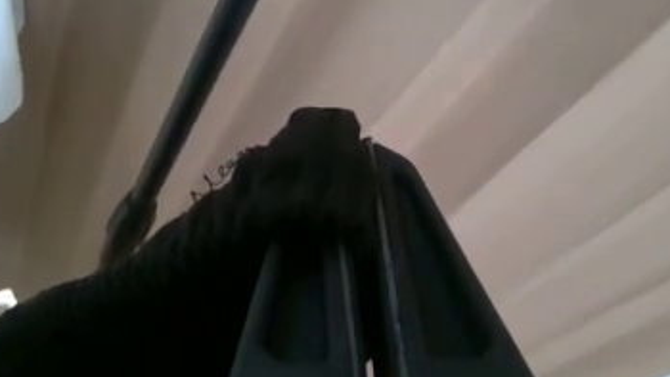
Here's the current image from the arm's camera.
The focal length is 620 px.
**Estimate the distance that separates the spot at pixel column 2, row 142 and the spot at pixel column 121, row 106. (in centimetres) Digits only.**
19.1

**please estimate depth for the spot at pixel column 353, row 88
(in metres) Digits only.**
0.646

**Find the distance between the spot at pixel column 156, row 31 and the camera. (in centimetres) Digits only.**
61.5

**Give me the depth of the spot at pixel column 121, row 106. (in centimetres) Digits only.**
71.2

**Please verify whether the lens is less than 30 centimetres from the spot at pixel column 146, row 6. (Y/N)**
N

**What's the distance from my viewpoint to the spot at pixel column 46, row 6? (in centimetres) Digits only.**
58.5

